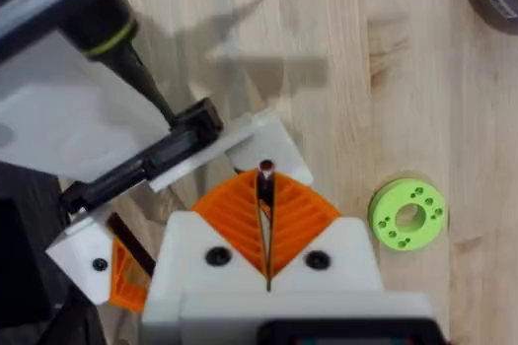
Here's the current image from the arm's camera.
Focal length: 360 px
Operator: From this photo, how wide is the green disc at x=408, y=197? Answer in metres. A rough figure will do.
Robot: Approximately 0.09 m.
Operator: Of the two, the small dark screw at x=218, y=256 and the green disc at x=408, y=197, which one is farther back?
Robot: The green disc.
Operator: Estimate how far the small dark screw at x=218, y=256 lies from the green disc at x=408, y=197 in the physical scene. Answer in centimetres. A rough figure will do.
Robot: Approximately 34 cm.
